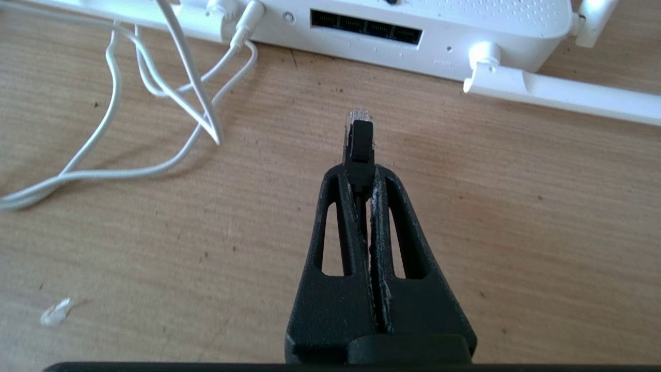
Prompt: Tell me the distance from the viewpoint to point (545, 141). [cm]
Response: 16.5

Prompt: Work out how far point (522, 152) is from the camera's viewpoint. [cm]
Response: 16.2

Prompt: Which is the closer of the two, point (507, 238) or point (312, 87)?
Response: point (507, 238)

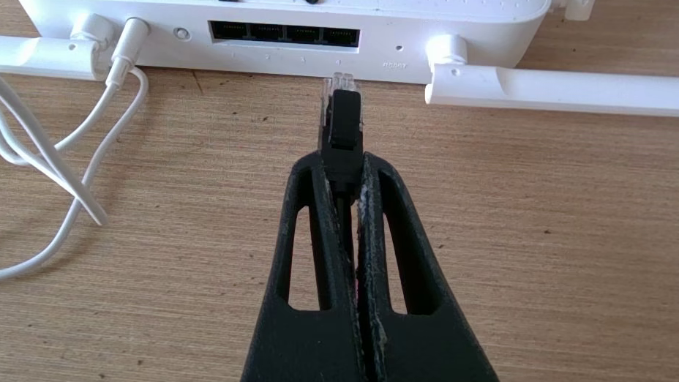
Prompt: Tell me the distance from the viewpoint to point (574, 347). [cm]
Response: 14.8

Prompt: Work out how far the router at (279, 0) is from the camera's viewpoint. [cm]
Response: 16.2

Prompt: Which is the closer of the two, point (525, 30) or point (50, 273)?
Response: point (50, 273)

